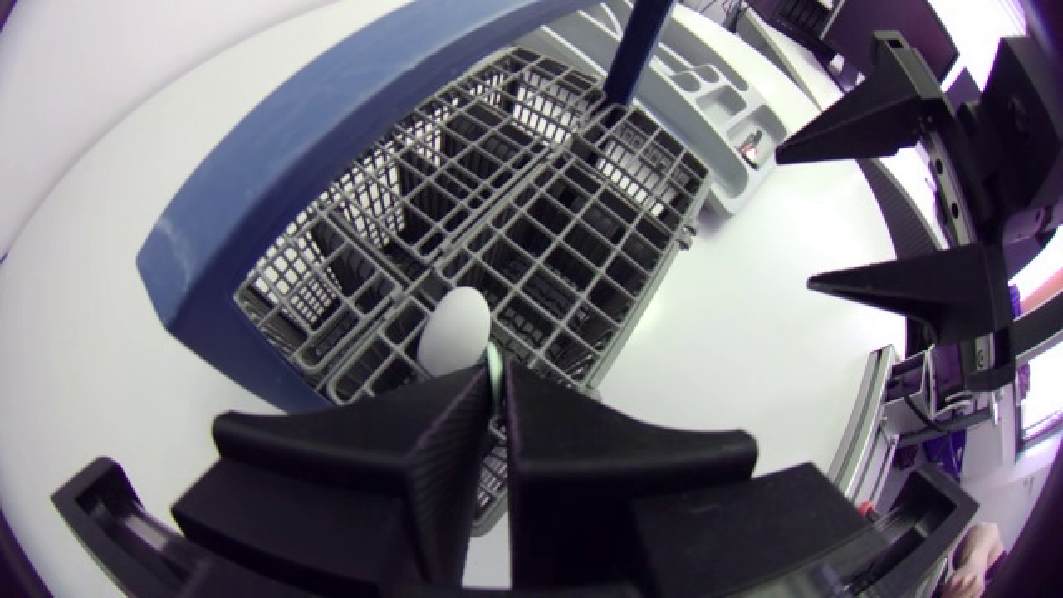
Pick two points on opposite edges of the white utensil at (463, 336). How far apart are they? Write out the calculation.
True span ≈ 1.9 cm
Opposite edges: (429, 320), (484, 347)
Apparent span = sqrt((484 - 429)^2 + (347 - 320)^2) = 61 px
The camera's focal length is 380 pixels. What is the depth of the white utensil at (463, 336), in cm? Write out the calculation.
Distance from the camera = focal length * true span / apparent span = 380 * 1.9 / 61 = 11.8 cm
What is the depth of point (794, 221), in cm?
37.6
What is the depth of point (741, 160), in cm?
34.2
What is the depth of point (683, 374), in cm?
26.5
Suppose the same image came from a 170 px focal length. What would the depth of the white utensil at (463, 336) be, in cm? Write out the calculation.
Distance from the camera = focal length * true span / apparent span = 170 * 1.9 / 61 = 5.3 cm
